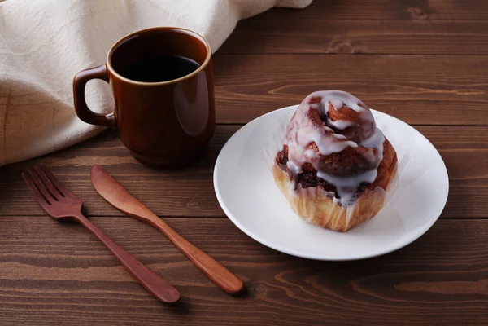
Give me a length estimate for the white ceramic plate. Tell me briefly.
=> Maybe 0.168 metres.
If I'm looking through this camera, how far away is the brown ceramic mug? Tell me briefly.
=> The camera is 0.622 metres from the brown ceramic mug.
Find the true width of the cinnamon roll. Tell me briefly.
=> Around 0.086 metres, I'd say.
